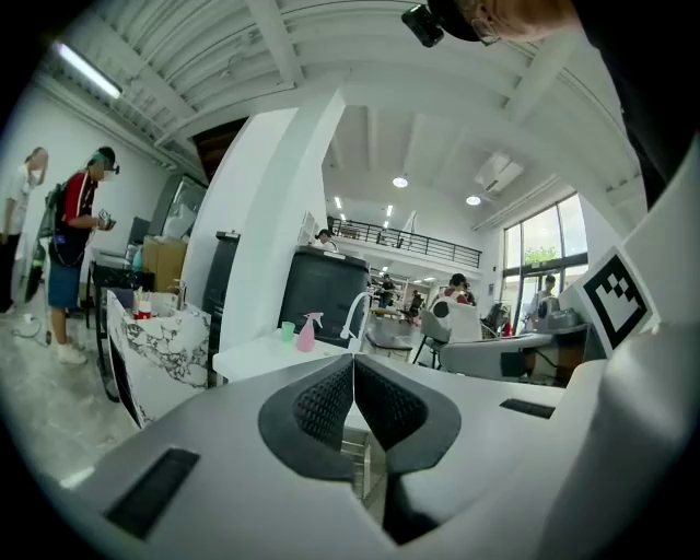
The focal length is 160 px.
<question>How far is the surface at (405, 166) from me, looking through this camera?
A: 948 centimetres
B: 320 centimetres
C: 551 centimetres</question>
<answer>C</answer>
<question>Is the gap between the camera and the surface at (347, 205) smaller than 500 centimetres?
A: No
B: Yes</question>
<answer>A</answer>
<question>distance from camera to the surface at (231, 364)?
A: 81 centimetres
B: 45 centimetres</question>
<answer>B</answer>
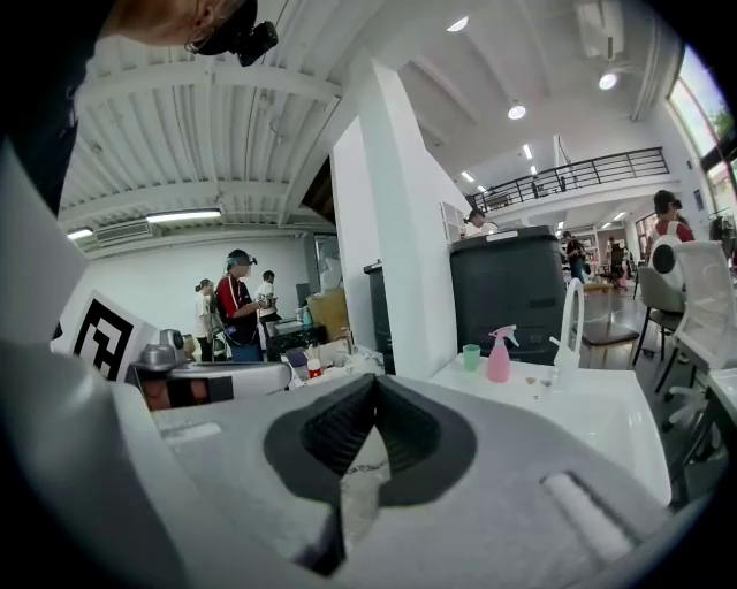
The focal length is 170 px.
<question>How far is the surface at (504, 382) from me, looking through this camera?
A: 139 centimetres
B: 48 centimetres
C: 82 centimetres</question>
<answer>B</answer>
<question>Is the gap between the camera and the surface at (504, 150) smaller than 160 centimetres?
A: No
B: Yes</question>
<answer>A</answer>
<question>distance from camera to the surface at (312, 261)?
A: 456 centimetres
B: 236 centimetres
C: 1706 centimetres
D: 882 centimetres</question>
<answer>B</answer>
